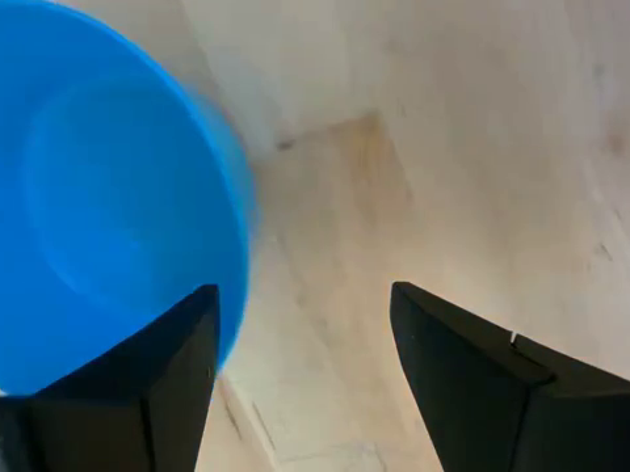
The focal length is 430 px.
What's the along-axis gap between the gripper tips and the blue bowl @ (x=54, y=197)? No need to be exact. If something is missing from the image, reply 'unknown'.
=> Roughly 6cm.
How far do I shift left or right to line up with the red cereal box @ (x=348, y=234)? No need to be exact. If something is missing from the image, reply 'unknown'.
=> unknown
